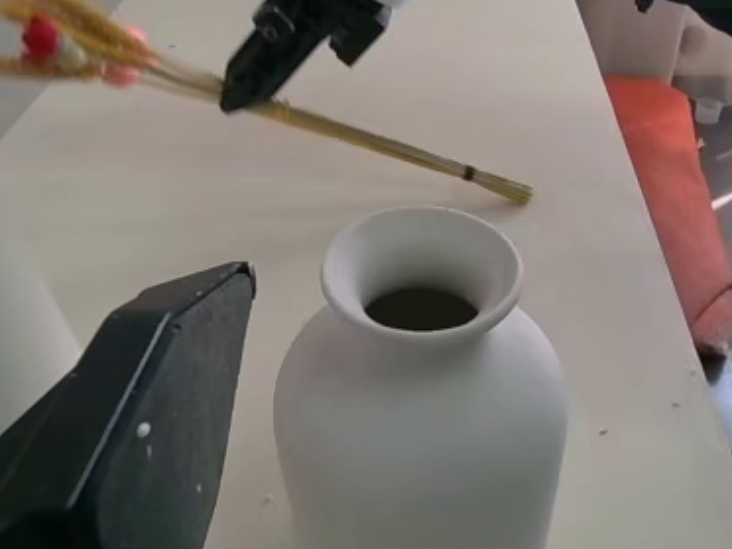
What's the range from the camera to the spot at pixel (2, 368)?
(A) 5.3 inches
(B) 1.6 inches
(C) 9.9 inches
(D) 2.9 inches
Answer: C
Distance of the spot at pixel (180, 384) from the lens?
(A) 6.0 inches
(B) 3.0 inches
Answer: B
the depth at the short vase @ (416, 528)?
(A) 7.2 inches
(B) 12.3 inches
Answer: A
What's the distance to the spot at pixel (555, 158) from the camera position?
(A) 17.5 inches
(B) 5.2 inches
(C) 9.6 inches
(D) 2.9 inches
Answer: A
Distance between the spot at pixel (555, 158) and the short vase @ (416, 528) please
(A) 12.1 inches
(B) 6.8 inches
Answer: A
Which is nearer to the camera, would you say: the spot at pixel (418, 536) or the spot at pixel (77, 435)?
(A) the spot at pixel (77, 435)
(B) the spot at pixel (418, 536)
Answer: A
